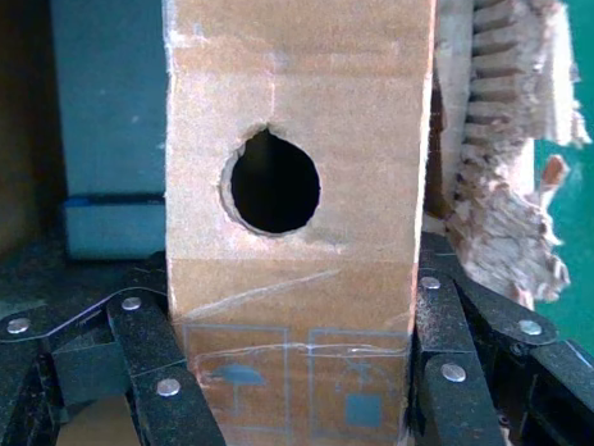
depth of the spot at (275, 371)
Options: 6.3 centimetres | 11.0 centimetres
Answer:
11.0 centimetres
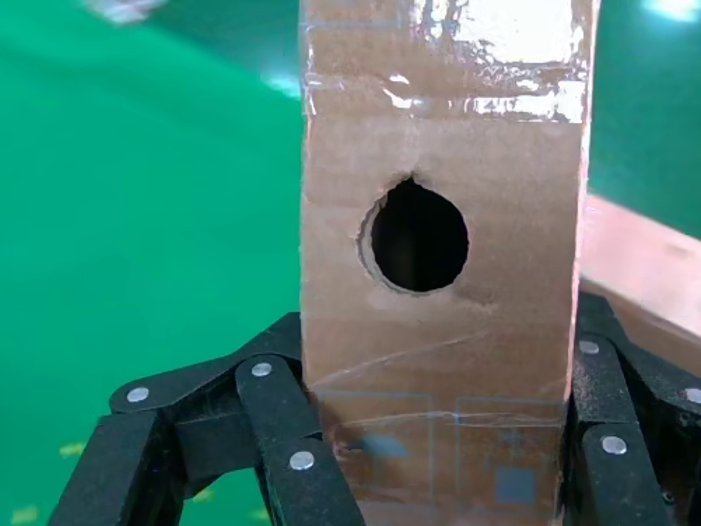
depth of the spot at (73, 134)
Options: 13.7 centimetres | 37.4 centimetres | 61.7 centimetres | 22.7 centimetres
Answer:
61.7 centimetres
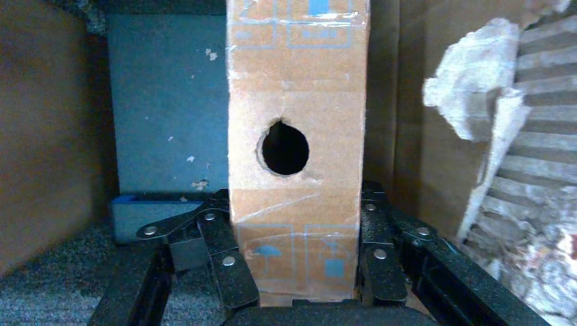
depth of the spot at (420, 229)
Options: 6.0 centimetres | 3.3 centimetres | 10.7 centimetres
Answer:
10.7 centimetres
